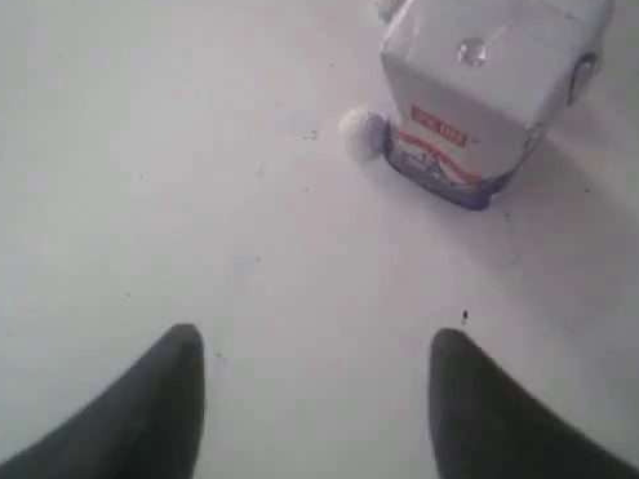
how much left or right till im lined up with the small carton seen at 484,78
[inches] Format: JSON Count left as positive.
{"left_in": -1.6}

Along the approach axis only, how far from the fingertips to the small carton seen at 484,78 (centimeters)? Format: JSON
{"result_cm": 4.6}

